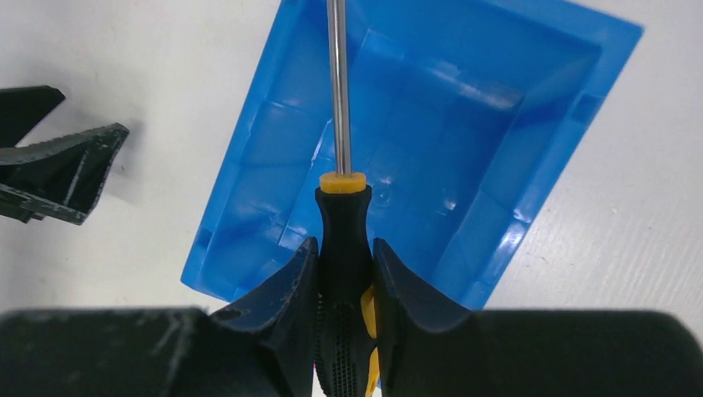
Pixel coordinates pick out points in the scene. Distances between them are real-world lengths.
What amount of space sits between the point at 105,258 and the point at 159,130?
0.14m

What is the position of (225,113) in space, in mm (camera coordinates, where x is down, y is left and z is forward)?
(-72, 108, 308)

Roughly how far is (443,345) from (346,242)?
8.1cm

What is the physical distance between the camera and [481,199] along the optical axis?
24.8 centimetres

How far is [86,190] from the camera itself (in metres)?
0.28

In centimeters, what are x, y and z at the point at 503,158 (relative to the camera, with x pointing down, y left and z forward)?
(-2.7, -10.1, 23.9)

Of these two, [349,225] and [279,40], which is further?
[279,40]

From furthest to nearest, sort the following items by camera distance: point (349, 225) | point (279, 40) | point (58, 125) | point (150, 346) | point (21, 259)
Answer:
point (21, 259), point (58, 125), point (279, 40), point (349, 225), point (150, 346)

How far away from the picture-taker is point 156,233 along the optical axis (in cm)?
33.8

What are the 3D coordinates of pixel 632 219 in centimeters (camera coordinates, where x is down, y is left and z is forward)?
(1.5, -19.7, 25.0)

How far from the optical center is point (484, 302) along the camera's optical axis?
0.17m

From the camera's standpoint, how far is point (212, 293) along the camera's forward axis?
21.1 cm

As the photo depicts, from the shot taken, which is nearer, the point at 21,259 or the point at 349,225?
the point at 349,225

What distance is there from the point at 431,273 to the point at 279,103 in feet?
0.56

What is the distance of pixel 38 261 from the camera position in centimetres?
37.6

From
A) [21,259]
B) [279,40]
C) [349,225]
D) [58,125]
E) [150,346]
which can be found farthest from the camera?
[21,259]

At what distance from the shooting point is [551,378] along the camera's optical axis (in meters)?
0.03

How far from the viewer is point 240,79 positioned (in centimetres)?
30.2

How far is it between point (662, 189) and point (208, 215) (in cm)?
29.3

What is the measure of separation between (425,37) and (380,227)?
13.9cm

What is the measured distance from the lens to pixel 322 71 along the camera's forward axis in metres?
0.22

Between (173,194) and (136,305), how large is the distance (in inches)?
4.80

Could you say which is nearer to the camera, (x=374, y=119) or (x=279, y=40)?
(x=279, y=40)
